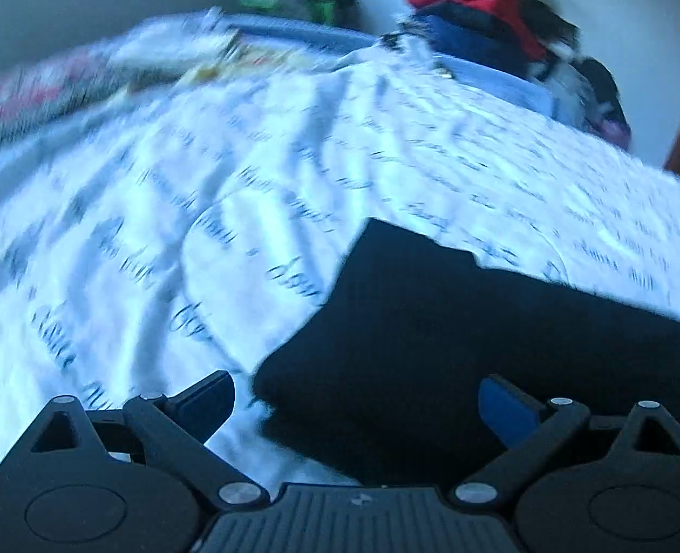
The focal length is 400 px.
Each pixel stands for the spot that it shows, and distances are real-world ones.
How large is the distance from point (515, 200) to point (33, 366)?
41.9 centimetres

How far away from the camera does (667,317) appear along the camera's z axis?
24.8cm

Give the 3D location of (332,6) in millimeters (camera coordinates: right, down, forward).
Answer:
(-79, -1941, 2425)

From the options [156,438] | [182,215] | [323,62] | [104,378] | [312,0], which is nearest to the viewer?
[156,438]

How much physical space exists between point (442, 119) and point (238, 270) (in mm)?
422

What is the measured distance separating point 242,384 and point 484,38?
195.2 cm

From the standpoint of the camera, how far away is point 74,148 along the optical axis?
33.9 cm

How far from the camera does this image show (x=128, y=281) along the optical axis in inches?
8.66

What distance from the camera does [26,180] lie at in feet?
0.936

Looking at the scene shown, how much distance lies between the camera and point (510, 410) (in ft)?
0.350

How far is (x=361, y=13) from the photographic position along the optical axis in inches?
105.13

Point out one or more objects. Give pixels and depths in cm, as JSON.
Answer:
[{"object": "red garment", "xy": [504, 8], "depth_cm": 148.5}, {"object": "black pants", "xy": [473, 330], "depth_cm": 22.1}]

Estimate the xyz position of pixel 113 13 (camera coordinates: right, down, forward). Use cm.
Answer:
(-131.9, -149.6, 165.4)

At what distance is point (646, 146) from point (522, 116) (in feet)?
7.178

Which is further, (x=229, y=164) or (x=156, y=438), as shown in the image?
(x=229, y=164)

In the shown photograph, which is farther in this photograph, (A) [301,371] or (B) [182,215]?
(B) [182,215]

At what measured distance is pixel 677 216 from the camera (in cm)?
44.8

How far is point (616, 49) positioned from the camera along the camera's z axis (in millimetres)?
1801
